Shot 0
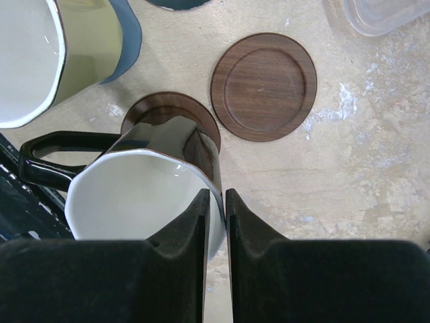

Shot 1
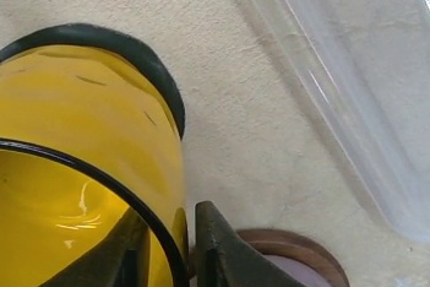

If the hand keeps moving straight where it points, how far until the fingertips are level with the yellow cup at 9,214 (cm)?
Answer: 1.9
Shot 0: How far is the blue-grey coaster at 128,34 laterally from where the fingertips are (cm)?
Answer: left: 7.0
